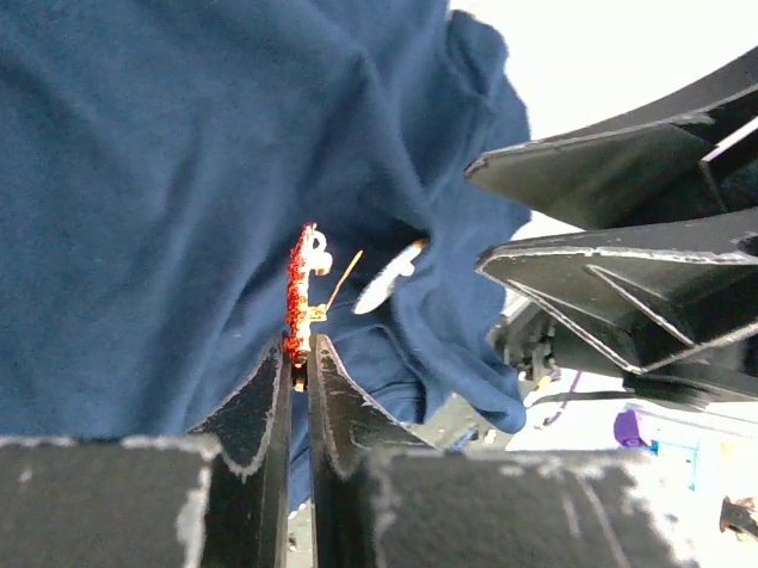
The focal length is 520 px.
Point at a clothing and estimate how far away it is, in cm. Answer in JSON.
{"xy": [73, 155], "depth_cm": 15.2}
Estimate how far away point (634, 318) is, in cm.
19.5
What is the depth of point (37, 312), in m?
0.149
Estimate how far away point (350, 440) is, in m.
0.076
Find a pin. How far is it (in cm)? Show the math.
Position in the image: (399, 269)
Edges: (355, 313), (426, 242)
Apparent size = sqrt((426 - 355)**2 + (313 - 242)**2) = 100 px
Physical size ~ 4.0 cm
Distance from the camera = focal length * physical size / apparent size = 520 * 4.0 / 100 = 20.8 cm
